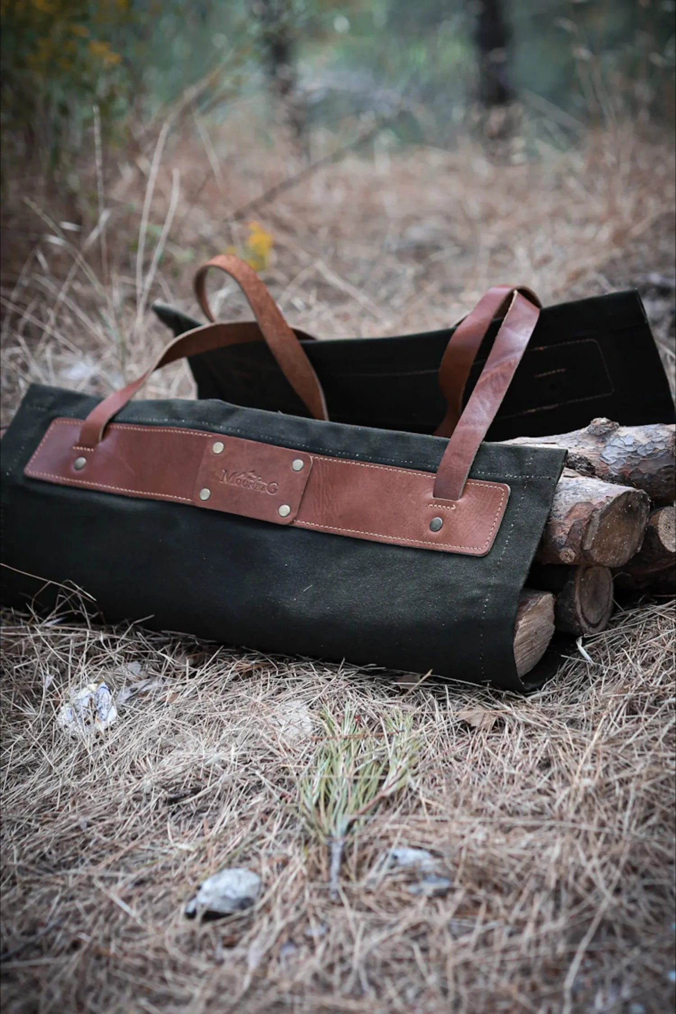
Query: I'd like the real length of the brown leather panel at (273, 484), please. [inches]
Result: 15.4
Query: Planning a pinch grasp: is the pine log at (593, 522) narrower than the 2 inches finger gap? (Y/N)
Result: N.
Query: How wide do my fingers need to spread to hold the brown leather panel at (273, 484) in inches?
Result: 2.4
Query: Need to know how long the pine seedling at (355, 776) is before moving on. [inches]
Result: 5.5
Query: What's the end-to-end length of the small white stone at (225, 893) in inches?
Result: 2.1
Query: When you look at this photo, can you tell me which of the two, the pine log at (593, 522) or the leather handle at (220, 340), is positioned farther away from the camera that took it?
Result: leather handle
